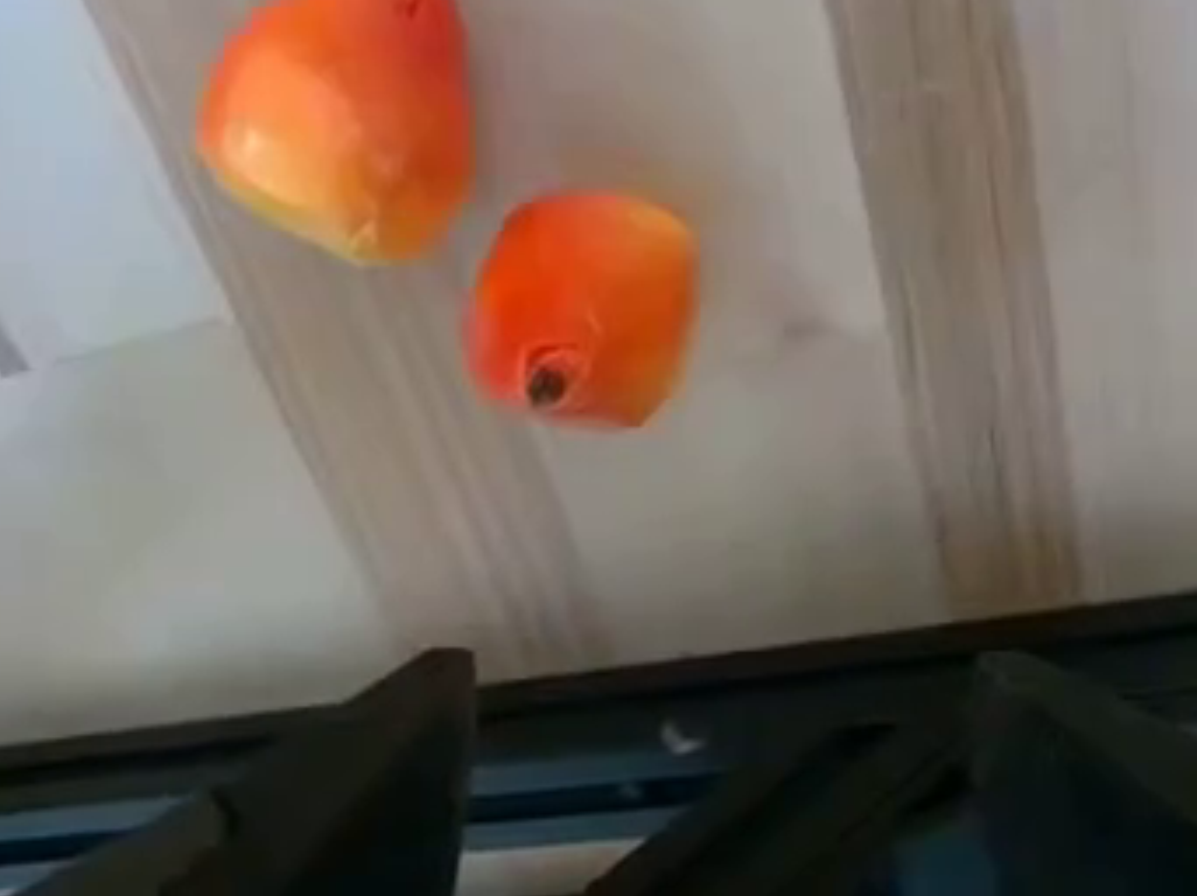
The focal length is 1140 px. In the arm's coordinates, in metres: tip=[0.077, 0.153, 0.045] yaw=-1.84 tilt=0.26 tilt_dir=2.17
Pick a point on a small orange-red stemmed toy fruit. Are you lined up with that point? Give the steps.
Small orange-red stemmed toy fruit: at (330, 124)
Going straight down, the gripper lands at: (768, 411)
Gap right in the image ~ -0.047 m
Gap up in the image ~ 0.044 m
Image right, in the arm's axes = (cos(yaw), sin(yaw)) = (cos(-1.84), sin(-1.84)) = (-0.266, -0.964)
Image up, in the arm's axes = (-sin(yaw), cos(yaw)) = (0.964, -0.266)
Move = gap right * image right + gap up * image up = -0.047 * (-0.266, -0.964) + 0.044 * (0.964, -0.266) = (0.055, 0.034) m
Target = tip + move = (0.077, 0.153) + (0.055, 0.034) = (0.132, 0.187) m
Length of the move = sqrt(0.055**2 + 0.034**2) = 0.065 m
Lined up (within 0.02 m)? 0.065 >= 0.02, so no
